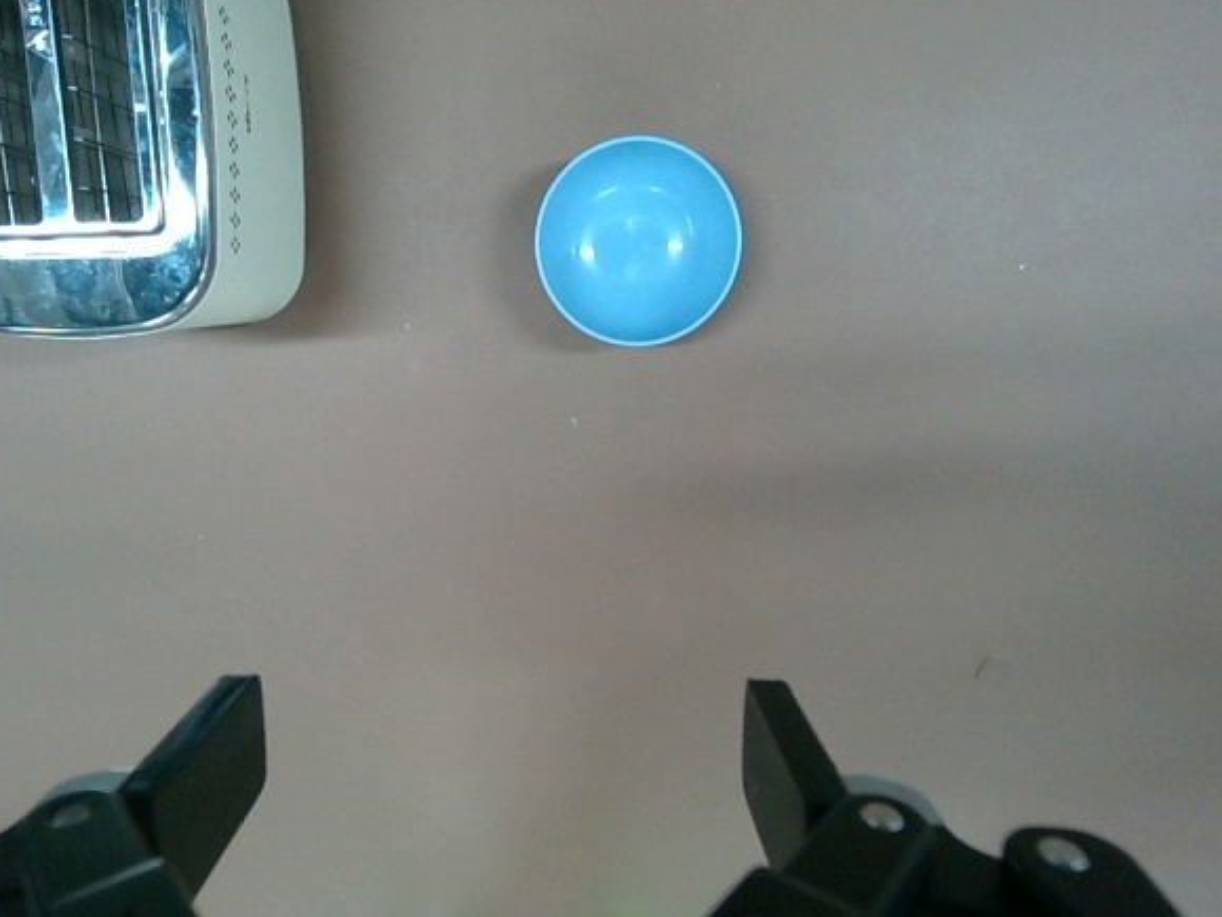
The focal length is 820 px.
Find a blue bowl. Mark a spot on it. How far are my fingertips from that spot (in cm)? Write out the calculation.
Where the fingertips would meet: pixel (503, 729), depth ≈ 16.4 cm
Blue bowl: pixel (637, 243), depth ≈ 56.3 cm
Forward = object depth - fingertip depth = 56.3 - 16.4 = 39.9 cm
Right of the fingertips ≈ 6.7 cm
Down from the fingertips ≈ -18.4 cm
Distance = √(forward² + right² + down²) = √(39.9² + 6.7² + (-18.4)²) = 44.4 cm
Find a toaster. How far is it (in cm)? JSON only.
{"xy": [74, 104], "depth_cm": 43.1}
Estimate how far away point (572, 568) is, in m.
0.61
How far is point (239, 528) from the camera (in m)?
0.61
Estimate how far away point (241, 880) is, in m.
0.65
